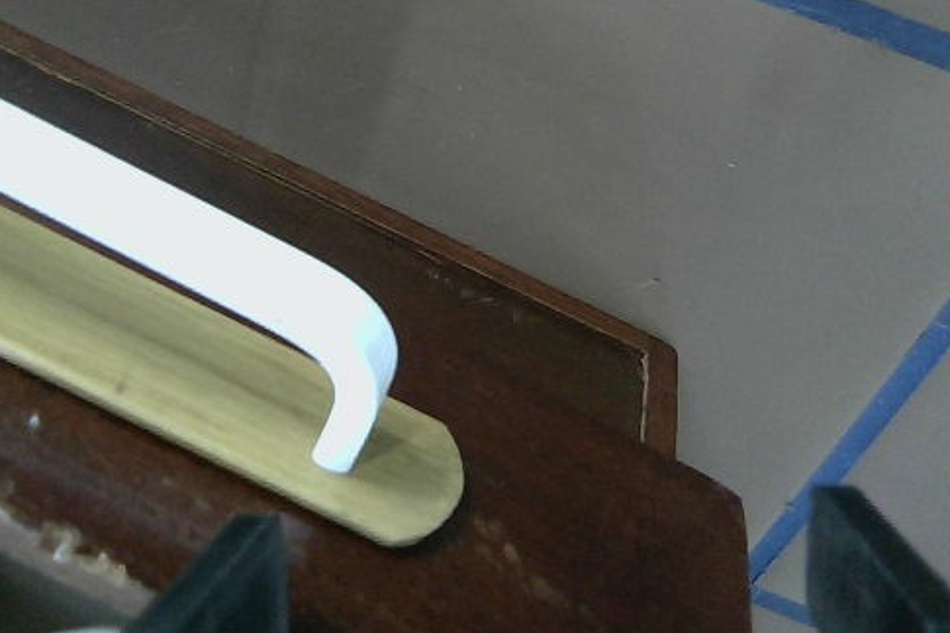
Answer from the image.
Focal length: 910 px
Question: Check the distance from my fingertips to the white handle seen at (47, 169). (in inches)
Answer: About 3.9 inches

